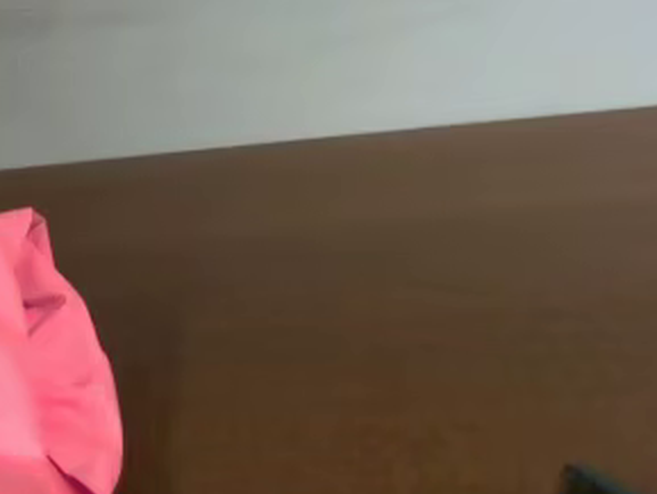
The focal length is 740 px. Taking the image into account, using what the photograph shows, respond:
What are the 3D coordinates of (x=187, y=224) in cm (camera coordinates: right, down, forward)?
(-9.9, -1.6, 50.6)

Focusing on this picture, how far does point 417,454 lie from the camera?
327 mm

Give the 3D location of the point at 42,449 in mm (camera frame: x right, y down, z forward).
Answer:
(-107, 76, 263)

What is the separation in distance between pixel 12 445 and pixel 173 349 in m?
0.139

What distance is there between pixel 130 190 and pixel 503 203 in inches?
10.57

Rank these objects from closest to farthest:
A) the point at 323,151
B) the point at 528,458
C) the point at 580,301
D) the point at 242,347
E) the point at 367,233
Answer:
the point at 528,458 → the point at 242,347 → the point at 580,301 → the point at 367,233 → the point at 323,151

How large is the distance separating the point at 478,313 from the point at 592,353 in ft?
0.192

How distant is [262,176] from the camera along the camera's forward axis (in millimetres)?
566

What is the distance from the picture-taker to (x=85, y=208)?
0.531 metres

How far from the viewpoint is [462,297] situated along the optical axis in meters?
0.426

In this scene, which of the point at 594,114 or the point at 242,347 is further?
the point at 594,114

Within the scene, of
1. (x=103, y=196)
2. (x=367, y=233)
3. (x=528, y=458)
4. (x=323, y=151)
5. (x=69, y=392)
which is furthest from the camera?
(x=323, y=151)

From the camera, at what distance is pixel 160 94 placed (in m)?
0.579

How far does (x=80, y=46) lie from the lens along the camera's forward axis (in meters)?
0.551

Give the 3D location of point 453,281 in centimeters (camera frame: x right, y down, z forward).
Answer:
(6.8, 1.9, 44.0)

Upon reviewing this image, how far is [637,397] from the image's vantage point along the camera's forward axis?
0.358 m

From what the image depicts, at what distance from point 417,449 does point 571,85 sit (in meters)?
0.396

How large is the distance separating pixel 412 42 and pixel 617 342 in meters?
0.294

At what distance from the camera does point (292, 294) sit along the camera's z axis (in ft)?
1.414

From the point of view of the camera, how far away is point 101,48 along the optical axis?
55.4 centimetres

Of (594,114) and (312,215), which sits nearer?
(312,215)

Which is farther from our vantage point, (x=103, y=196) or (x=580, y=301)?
(x=103, y=196)

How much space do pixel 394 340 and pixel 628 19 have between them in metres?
0.358
